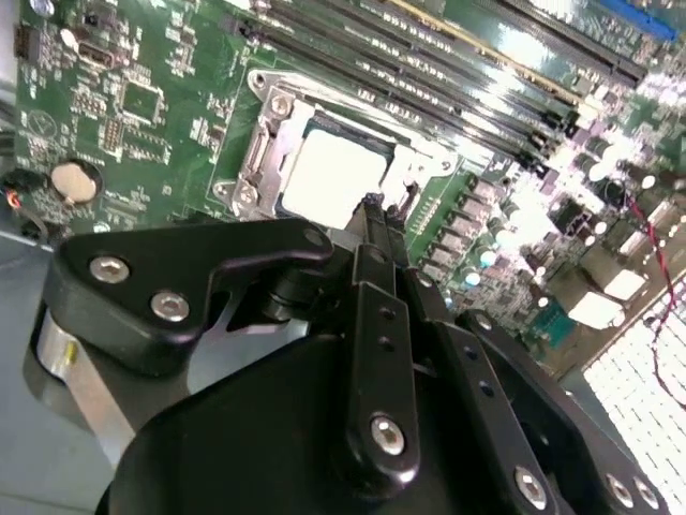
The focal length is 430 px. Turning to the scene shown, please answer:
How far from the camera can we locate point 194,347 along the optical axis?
7.2cm

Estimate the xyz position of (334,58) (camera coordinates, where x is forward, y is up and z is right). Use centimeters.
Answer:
(17.6, 8.2, -0.3)

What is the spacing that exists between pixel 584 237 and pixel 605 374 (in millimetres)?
71

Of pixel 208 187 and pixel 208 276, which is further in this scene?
pixel 208 187

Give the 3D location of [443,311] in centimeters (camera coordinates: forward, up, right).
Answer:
(11.2, -1.5, 2.7)

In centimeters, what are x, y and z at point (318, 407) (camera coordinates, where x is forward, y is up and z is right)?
(7.1, -2.5, -0.4)

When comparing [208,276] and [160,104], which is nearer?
[208,276]

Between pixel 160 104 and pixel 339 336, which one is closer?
pixel 339 336

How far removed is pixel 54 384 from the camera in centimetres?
7.8

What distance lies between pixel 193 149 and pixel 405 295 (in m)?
0.134

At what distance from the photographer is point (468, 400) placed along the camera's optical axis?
7.7 centimetres

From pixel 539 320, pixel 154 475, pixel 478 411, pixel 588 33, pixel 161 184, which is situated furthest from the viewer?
pixel 539 320

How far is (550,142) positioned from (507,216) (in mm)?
42

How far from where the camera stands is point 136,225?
221 millimetres

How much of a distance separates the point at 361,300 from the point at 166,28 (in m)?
0.151

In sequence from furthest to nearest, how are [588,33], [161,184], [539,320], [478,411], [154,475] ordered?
[539,320] → [161,184] → [588,33] → [478,411] → [154,475]

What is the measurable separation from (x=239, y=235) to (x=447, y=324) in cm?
5.3

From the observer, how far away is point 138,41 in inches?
6.87

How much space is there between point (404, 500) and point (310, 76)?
165 millimetres

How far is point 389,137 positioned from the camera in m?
0.193

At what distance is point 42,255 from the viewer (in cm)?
21.4

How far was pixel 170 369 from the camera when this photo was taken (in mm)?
72

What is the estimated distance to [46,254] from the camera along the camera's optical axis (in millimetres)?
216
